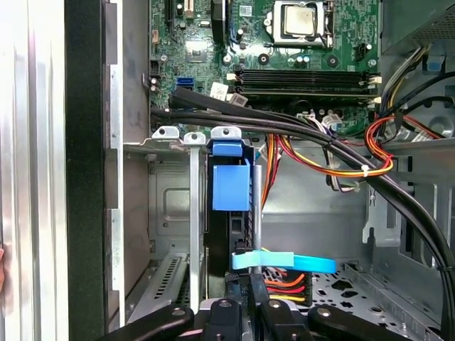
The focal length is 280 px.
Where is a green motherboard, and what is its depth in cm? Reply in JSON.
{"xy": [183, 49], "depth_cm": 29.6}
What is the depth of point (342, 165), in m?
0.263
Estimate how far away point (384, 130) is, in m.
0.293
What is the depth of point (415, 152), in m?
0.246
